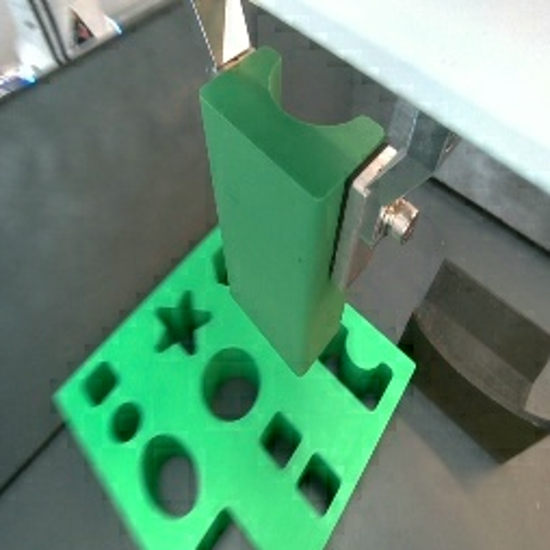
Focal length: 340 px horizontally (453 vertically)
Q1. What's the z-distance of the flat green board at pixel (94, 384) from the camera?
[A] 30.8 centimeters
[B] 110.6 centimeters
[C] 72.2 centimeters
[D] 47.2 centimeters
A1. A

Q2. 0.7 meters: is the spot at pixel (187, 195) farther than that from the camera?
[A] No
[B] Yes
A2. A

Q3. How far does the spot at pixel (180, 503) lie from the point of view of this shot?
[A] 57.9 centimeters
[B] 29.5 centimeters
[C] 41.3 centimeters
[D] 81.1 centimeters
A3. B

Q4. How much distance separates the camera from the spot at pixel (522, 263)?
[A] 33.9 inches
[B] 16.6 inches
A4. B

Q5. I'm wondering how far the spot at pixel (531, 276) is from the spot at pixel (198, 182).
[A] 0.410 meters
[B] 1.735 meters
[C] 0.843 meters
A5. A

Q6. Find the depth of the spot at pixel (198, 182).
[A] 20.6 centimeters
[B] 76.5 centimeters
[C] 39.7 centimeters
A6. C

